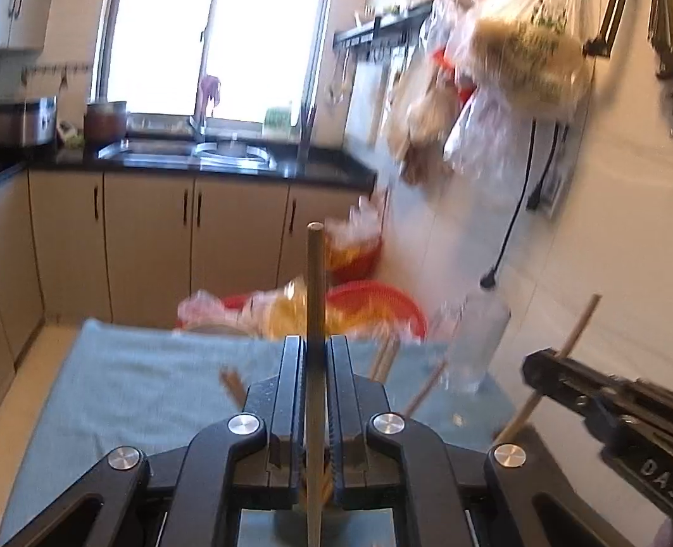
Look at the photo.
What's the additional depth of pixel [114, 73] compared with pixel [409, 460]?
About 1.510 meters
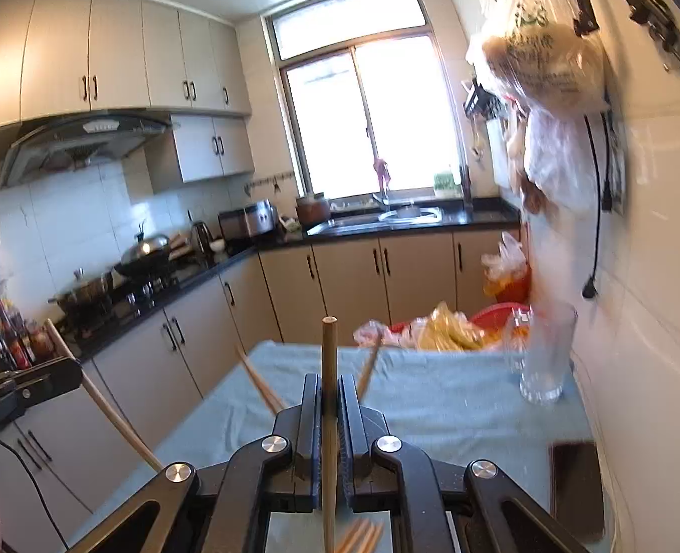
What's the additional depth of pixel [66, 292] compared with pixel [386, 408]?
About 0.418 meters
